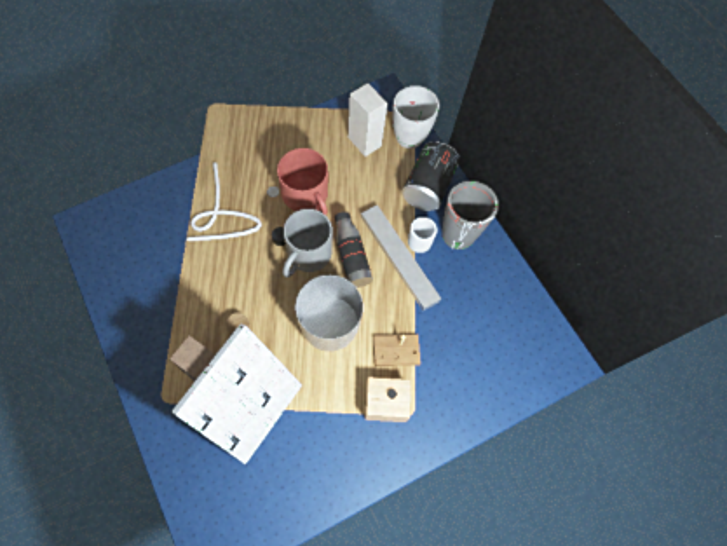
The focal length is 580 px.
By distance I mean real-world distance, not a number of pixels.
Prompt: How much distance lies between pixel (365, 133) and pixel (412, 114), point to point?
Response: 0.129 m.

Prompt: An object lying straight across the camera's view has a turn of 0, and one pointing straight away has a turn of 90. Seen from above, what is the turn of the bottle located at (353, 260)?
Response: 75 degrees.

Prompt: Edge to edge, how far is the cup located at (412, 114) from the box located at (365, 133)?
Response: 0.021 m.

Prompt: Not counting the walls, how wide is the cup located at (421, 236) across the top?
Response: 0.039 m.

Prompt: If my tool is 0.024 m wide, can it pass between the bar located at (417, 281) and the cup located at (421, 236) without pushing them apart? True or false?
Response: False.

